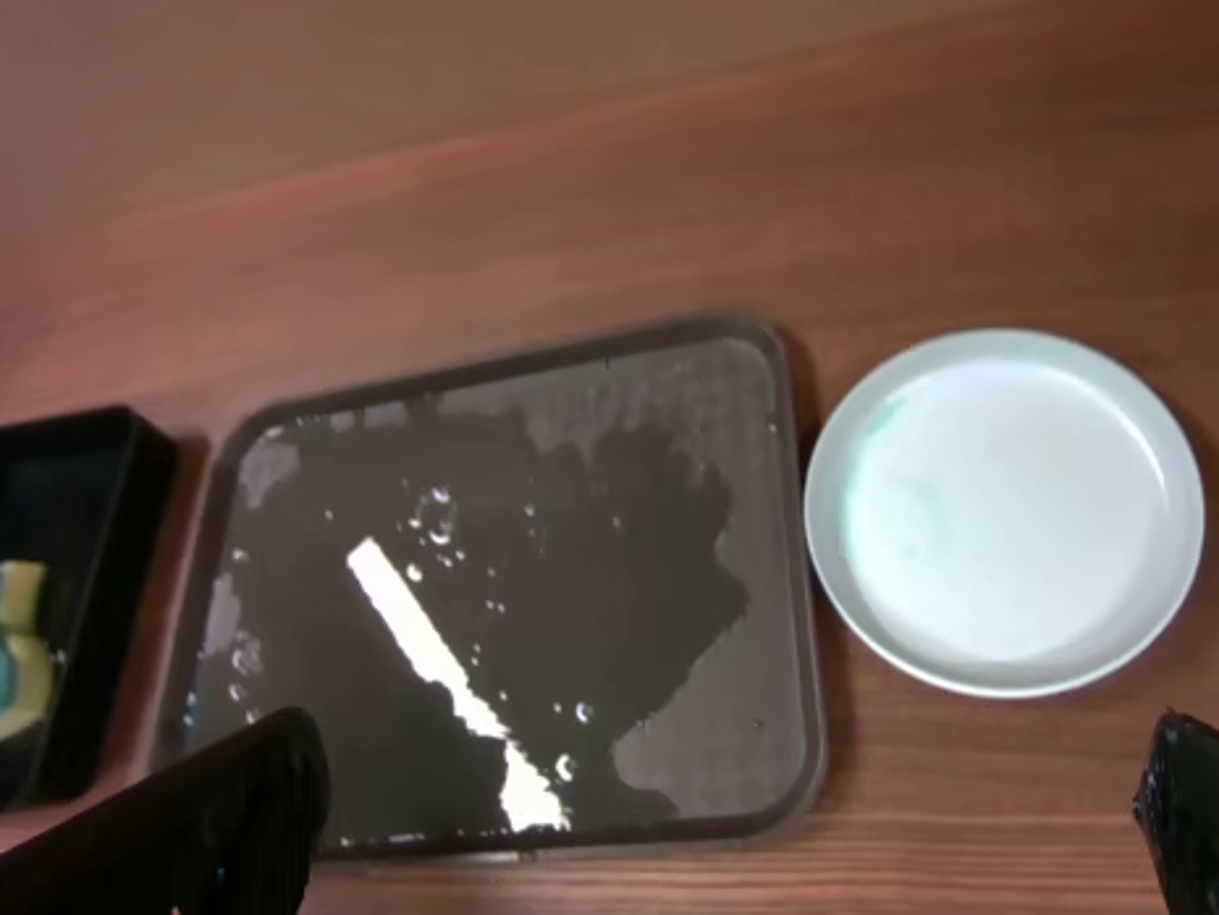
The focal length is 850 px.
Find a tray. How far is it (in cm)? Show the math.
Pixel: (612, 496)
Edge pixels: (452, 369), (498, 849)
Apparent size = √((498 − 452)² + (849 − 369)²) = 482 px
True size ≈ 29.3 cm
Distance = focal length × true size / apparent size = 850 × 29.3 / 482 = 51.7 cm
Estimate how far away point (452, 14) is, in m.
0.574
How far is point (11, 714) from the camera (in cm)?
52.4
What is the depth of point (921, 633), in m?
0.414
